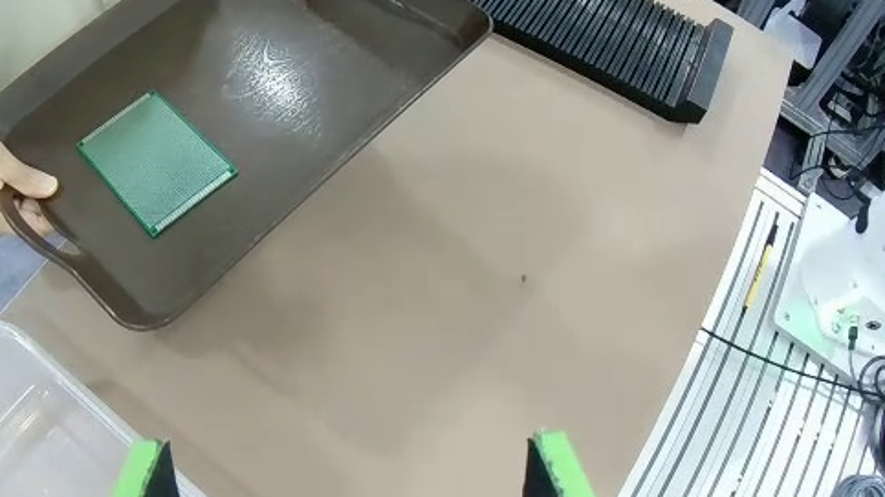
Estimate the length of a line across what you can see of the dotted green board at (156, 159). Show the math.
True size: about 8.3 cm
Endpoints: (116, 193), (194, 128)
Apparent size = sqrt((194 - 116)^2 + (193 - 128)^2) = 102 px
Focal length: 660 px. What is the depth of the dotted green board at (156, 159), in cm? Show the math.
Distance = focal length * true size / apparent size = 660 * 8.3 / 102 = 53.7 cm
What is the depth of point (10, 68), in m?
0.598
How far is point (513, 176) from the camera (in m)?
0.690
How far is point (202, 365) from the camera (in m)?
0.597
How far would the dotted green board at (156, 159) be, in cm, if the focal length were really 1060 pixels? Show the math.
Distance = focal length * true size / apparent size = 1060 * 8.3 / 102 = 86.3 cm
